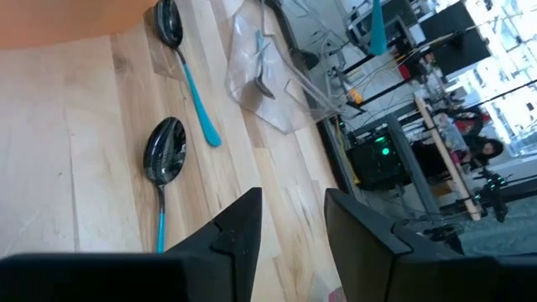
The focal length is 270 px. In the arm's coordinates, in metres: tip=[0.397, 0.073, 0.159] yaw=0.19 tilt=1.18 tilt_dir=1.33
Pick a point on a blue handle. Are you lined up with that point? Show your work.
Blue handle: at (210, 131)
Where the gripper would land if it went straight down: (119, 271)
Gap right in the picture ~ 0.053 m
Gap up in the picture ~ 0.172 m
Picture right, in the arm's axes = (cos(yaw), sin(yaw)) = (cos(0.19), sin(0.19)) = (0.982, 0.189)
Picture up, in the arm's axes = (-sin(yaw), cos(yaw)) = (-0.189, 0.982)
Move = gap right * picture right + gap up * picture up = 0.053 * (0.982, 0.189) + 0.172 * (-0.189, 0.982) = (0.020, 0.179) m
New position = tip + move = (0.397, 0.073) + (0.020, 0.179) = (0.417, 0.252) m
Length of the move = sqrt(0.020**2 + 0.179**2) = 0.180 m
Lined up (within 0.02 m)? 0.180 >= 0.02, so no
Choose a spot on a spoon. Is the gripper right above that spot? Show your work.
Spoon: at (164, 153)
Where the gripper would land if it went straight down: (119, 271)
Gap right in the picture ~ 0.000 m
Gap up in the picture ~ 0.100 m
Picture right, in the arm's axes = (cos(yaw), sin(yaw)) = (cos(0.19), sin(0.19)) = (0.982, 0.189)
Picture up, in the arm's axes = (-sin(yaw), cos(yaw)) = (-0.189, 0.982)
Move = gap right * picture right + gap up * picture up = 0.000 * (0.982, 0.189) + 0.100 * (-0.189, 0.982) = (-0.019, 0.098) m
New position = tip + move = (0.397, 0.073) + (-0.019, 0.098) = (0.378, 0.171) m
Length of the move = sqrt((-0.019)**2 + 0.098**2) = 0.100 m
Lined up (within 0.02 m)? 0.100 >= 0.02, so no
